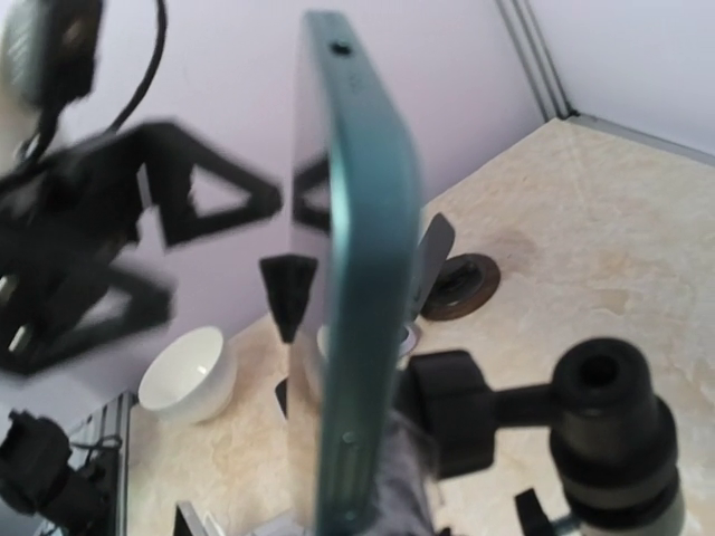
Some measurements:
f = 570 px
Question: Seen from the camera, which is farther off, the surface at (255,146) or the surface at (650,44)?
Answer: The surface at (255,146).

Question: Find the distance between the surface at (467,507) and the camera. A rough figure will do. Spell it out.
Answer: Fifteen inches.

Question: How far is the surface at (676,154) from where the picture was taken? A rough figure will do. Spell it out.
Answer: Twenty-two inches.

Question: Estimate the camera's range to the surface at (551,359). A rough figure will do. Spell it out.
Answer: Seventeen inches.

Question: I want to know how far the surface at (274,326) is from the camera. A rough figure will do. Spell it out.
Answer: Twenty-eight inches.

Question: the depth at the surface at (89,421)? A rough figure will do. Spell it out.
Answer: Thirty inches.

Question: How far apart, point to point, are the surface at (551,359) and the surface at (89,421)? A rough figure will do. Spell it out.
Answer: Twenty-five inches.

